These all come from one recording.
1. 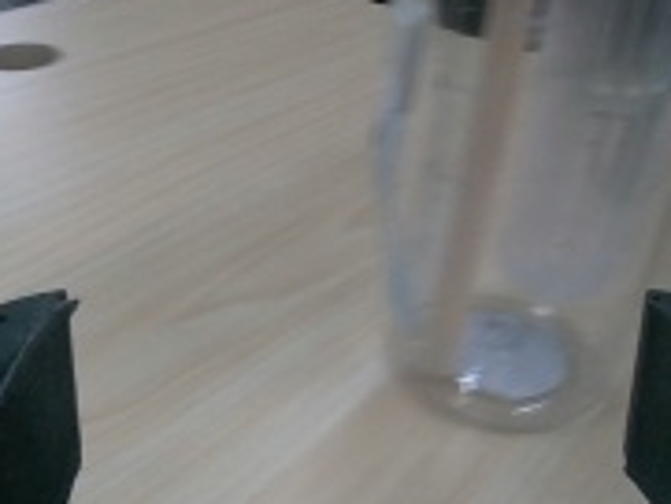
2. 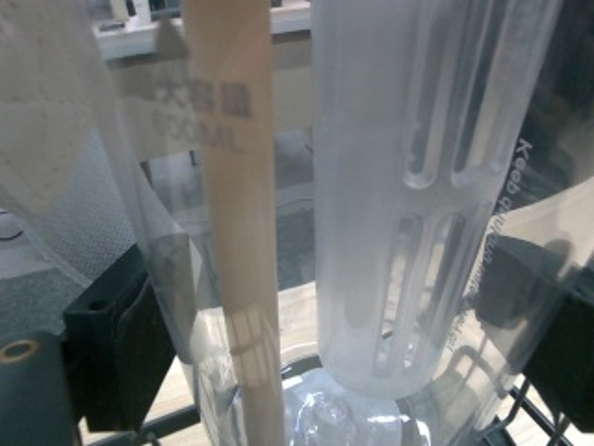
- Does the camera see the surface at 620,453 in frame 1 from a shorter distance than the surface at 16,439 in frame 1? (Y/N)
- N
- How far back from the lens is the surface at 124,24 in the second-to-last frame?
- That's 54.1 cm.
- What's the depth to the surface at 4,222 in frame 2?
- That's 167.6 cm.
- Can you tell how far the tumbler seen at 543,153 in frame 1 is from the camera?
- Around 19.5 cm.
